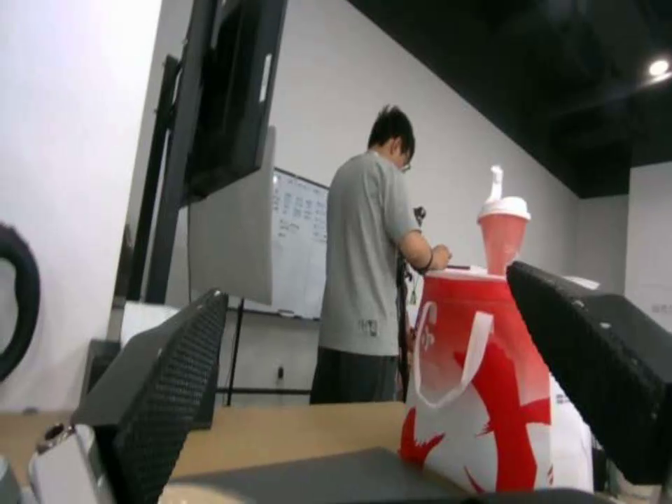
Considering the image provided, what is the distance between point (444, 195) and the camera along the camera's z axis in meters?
3.990

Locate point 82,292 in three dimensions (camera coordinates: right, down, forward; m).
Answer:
(-0.445, 0.041, 0.593)

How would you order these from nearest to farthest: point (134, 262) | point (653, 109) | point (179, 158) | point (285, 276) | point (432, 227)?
point (179, 158), point (134, 262), point (285, 276), point (432, 227), point (653, 109)

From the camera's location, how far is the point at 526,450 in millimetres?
502

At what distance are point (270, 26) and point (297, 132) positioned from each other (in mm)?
2234

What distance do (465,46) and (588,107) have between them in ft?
6.595

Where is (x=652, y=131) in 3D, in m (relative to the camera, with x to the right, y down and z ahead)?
(4.571, -1.420, 4.860)

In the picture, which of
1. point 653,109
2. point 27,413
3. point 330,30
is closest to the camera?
point 27,413

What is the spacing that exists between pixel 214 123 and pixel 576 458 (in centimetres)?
87.4

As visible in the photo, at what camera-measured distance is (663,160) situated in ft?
15.824

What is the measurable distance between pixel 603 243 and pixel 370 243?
5.807 meters

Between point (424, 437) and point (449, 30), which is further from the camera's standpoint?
point (449, 30)

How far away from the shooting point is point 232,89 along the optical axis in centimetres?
78.3

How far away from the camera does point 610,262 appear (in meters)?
5.277

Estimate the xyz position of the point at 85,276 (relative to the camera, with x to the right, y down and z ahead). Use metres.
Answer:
(-0.440, 0.020, 0.596)

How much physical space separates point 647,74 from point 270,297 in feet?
16.591

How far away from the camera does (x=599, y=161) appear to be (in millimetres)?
5517

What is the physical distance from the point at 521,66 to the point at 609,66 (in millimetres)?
977

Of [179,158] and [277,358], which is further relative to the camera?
[277,358]

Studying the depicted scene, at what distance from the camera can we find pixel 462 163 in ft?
13.762

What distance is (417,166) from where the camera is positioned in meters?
3.731

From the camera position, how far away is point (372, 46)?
3383 millimetres
